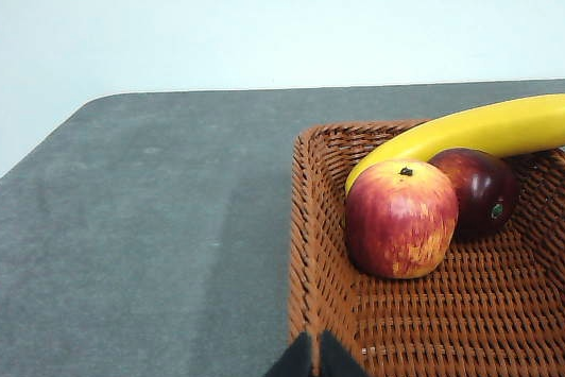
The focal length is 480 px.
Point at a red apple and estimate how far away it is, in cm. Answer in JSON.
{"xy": [400, 203], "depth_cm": 27.8}
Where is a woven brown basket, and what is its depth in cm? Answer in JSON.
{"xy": [514, 348], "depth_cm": 26.9}
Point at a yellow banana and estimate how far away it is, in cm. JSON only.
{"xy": [540, 122], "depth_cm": 33.5}
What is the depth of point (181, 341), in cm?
28.8
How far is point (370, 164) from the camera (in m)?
0.365
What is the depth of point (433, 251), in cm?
29.2
